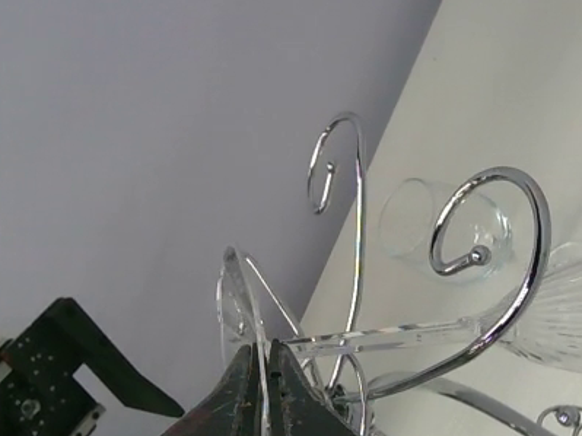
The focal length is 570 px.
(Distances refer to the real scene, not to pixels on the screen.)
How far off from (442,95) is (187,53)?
1.135 ft

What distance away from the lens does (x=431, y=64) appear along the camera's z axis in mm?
811

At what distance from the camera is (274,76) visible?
84.9cm

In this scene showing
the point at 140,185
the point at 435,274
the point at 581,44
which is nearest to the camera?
the point at 581,44

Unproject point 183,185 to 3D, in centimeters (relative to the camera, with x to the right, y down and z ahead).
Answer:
(-15.9, -4.6, 84.7)

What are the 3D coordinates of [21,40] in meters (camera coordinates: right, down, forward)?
(-0.334, -0.219, 0.722)

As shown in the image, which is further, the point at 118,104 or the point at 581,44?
the point at 118,104

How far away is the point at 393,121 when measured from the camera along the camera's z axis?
0.853 meters

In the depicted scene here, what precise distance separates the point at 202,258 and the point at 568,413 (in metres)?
0.572

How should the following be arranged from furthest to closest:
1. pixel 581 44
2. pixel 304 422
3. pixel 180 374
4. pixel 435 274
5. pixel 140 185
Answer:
pixel 180 374 → pixel 140 185 → pixel 435 274 → pixel 581 44 → pixel 304 422

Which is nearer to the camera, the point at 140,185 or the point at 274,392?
the point at 274,392

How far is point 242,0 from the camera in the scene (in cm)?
80.2

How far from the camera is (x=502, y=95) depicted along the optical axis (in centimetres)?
66.9

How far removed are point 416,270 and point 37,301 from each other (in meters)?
0.540

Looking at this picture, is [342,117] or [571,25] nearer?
[571,25]

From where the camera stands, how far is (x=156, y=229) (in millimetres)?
852

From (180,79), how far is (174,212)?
189 millimetres

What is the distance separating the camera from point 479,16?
75.1 centimetres

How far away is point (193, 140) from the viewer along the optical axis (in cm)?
83.3

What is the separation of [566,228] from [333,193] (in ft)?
1.439

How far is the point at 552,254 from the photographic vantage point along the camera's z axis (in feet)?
1.776

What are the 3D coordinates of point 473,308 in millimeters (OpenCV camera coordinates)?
(194, 96, 603)

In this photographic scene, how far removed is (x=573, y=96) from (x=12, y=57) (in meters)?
0.647
